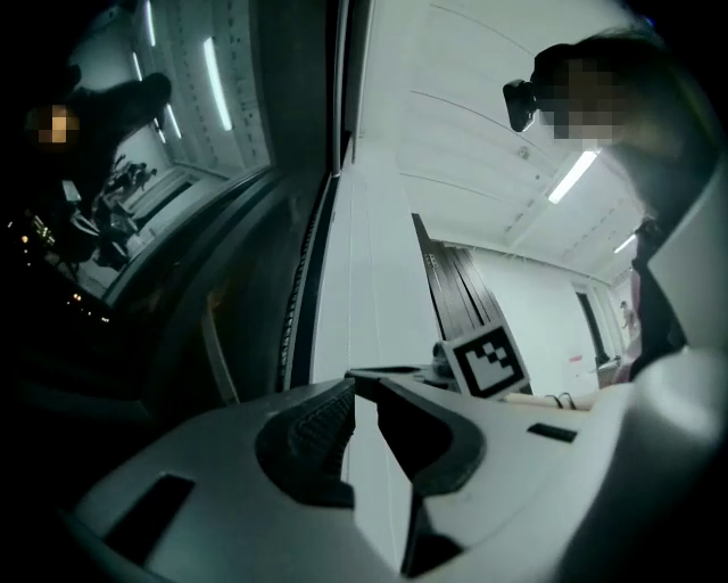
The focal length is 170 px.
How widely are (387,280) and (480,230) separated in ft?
7.472

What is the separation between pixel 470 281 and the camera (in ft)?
2.124

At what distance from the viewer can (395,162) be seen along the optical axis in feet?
2.436

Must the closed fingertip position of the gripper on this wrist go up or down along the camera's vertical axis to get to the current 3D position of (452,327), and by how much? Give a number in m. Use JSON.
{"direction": "down", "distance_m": 0.039}

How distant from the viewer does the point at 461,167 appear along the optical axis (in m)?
1.296

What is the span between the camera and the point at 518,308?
1719mm

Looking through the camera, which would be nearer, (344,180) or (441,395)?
(441,395)

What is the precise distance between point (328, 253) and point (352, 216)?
15.9 centimetres

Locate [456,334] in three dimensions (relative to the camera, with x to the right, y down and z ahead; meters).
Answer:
(0.240, 0.111, 0.413)

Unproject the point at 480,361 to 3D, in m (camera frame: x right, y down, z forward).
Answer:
(0.099, 0.060, 0.125)

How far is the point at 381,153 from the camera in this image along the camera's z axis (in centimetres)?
78.7

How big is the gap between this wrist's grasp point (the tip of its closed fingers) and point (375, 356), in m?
0.209

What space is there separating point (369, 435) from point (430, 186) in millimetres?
1929

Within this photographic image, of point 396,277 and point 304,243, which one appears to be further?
point 396,277

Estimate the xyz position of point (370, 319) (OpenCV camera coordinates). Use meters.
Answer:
(0.010, 0.055, 0.342)

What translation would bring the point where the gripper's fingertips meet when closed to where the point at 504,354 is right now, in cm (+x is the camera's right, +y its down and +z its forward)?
(11.2, 0.1, 1.0)

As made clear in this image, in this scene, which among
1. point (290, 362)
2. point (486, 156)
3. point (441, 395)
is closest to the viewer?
point (441, 395)

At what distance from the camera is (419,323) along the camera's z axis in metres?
0.348

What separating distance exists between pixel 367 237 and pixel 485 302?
534 millimetres

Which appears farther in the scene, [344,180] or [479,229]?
[479,229]

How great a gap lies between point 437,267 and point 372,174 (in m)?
0.476

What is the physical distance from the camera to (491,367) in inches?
4.72

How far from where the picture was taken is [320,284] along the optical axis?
1.102 ft

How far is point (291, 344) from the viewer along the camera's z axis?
0.246 metres

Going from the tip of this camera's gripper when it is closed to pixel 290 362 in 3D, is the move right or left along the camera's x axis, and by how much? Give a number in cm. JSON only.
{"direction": "left", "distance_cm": 12.2}

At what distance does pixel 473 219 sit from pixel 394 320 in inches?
84.76

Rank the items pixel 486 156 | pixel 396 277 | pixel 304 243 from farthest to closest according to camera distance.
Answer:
pixel 486 156, pixel 396 277, pixel 304 243
